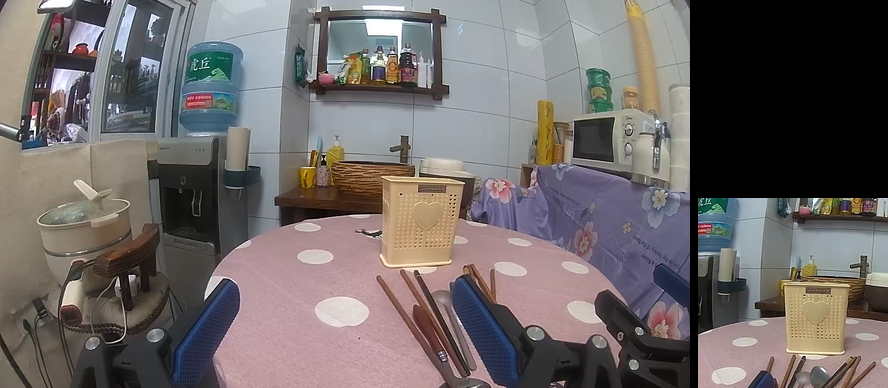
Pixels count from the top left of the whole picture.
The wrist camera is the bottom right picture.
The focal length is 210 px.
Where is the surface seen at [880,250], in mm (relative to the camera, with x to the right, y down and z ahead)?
(571, -296, 1322)

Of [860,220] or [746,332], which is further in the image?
[860,220]

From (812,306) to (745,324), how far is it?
356 millimetres

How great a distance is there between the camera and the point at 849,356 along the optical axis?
1.398 ft

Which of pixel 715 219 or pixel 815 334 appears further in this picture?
pixel 715 219

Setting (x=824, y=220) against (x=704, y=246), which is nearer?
(x=704, y=246)

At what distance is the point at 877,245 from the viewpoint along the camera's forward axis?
1.329m

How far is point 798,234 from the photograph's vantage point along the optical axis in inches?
60.62

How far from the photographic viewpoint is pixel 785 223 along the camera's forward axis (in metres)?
1.439

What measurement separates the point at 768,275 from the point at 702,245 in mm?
455

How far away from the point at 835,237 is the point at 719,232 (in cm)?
77.8

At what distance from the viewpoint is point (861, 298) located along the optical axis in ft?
3.674

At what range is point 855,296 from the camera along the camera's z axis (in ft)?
3.544

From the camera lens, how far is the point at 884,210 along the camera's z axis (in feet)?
4.011

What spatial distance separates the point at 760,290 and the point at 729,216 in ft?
1.544

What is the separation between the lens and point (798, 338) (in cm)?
46.7

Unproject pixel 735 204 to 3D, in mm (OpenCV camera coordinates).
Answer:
(-379, -526, 1193)
